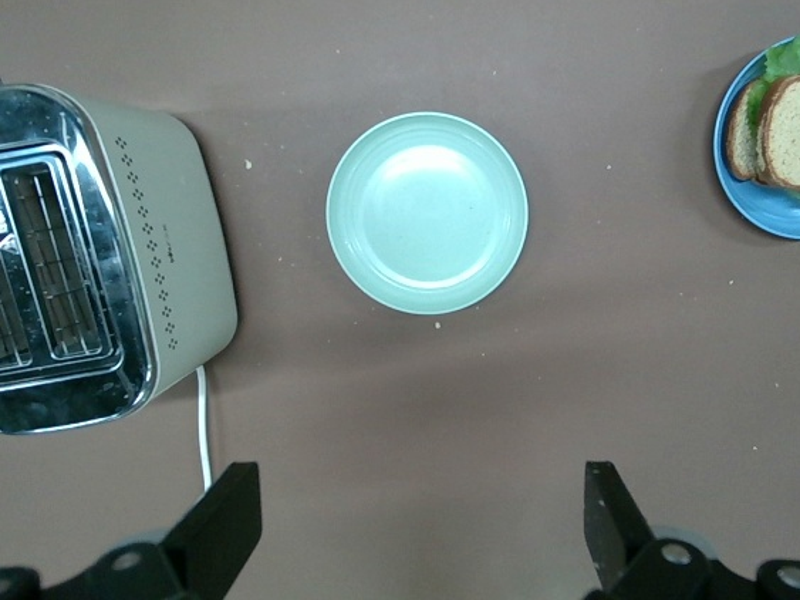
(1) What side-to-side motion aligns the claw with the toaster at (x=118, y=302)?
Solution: 23.5 cm to the left
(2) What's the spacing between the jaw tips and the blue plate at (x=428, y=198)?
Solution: 41.4 cm
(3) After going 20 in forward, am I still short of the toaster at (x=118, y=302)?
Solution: no
